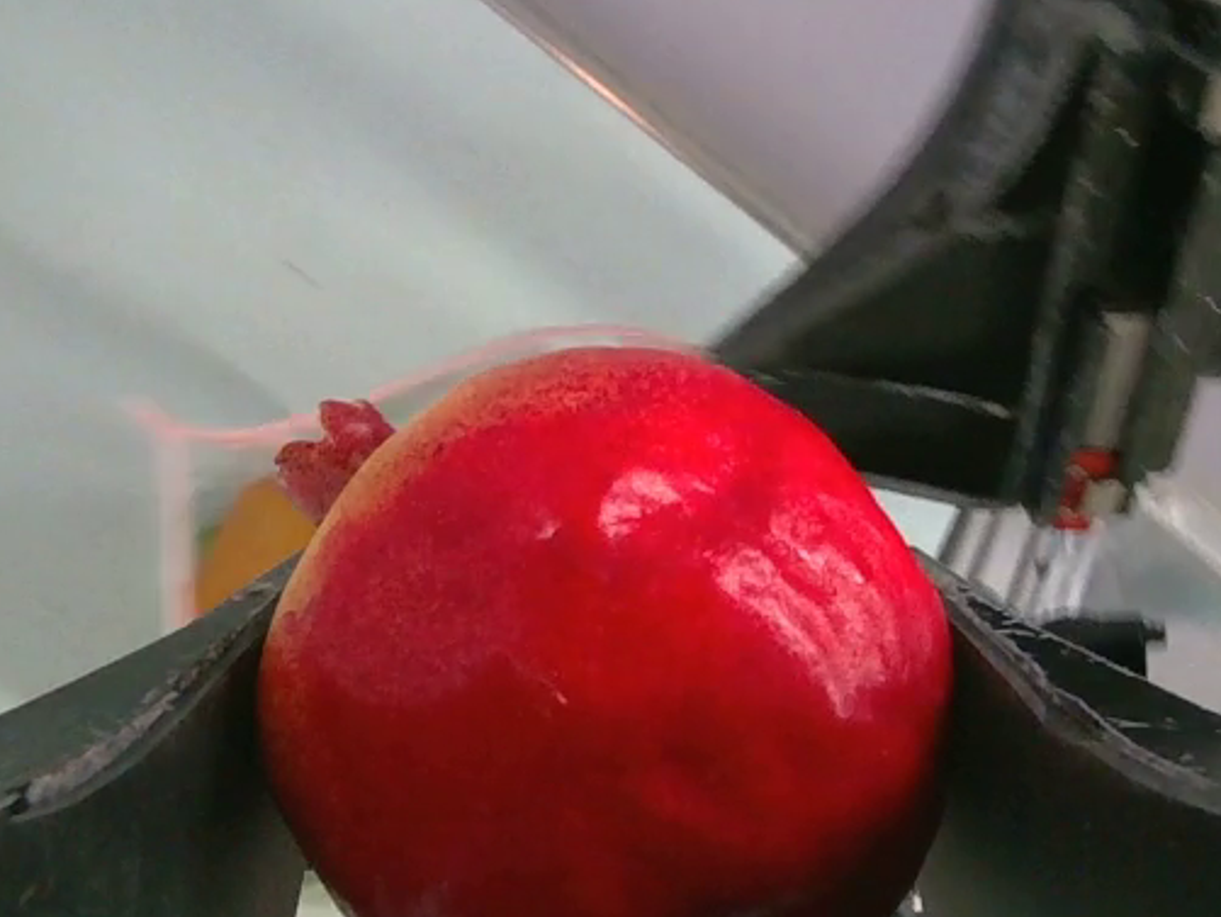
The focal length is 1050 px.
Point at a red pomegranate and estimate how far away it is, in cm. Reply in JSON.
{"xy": [604, 682], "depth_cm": 8.6}
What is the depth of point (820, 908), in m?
0.092
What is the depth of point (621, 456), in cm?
9.3
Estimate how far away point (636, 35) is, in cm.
73.1
